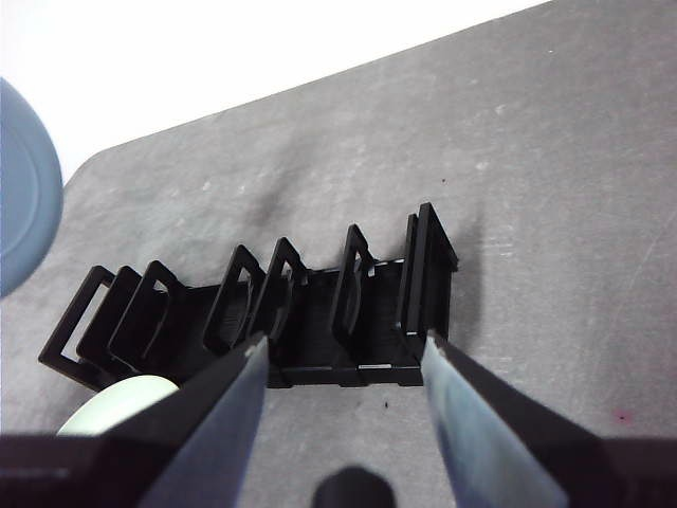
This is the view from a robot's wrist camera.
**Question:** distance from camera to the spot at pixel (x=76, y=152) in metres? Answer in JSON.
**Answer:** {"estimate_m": 1.003}

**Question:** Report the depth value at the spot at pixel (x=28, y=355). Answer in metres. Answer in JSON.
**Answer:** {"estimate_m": 0.645}

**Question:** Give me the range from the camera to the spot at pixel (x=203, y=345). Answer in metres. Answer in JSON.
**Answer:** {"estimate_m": 0.391}

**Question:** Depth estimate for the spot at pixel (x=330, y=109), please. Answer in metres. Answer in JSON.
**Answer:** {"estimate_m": 0.680}

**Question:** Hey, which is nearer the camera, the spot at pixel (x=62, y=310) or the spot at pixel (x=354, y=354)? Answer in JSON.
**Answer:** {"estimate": "spot at pixel (x=354, y=354)"}

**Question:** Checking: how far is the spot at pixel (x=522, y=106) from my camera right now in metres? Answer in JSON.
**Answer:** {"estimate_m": 0.503}

